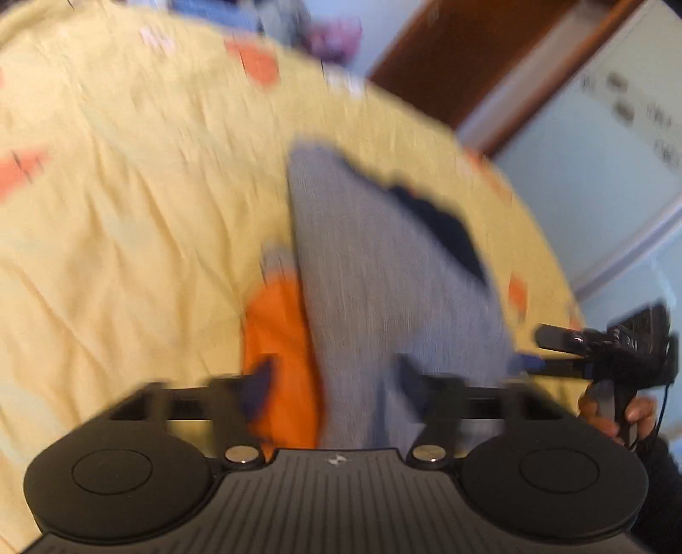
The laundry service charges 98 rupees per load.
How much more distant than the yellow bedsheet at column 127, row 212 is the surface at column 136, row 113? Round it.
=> 4 centimeters
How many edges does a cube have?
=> Twelve edges
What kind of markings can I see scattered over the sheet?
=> The sheet has scattered reddish-orange and white patches on a yellow background.
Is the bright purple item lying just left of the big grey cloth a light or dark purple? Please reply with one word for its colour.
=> Orange
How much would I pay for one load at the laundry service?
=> One load costs 98 rupees.
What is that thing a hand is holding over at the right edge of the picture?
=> It is a black hand-held device with a grip and a part that sticks out toward the cloth.
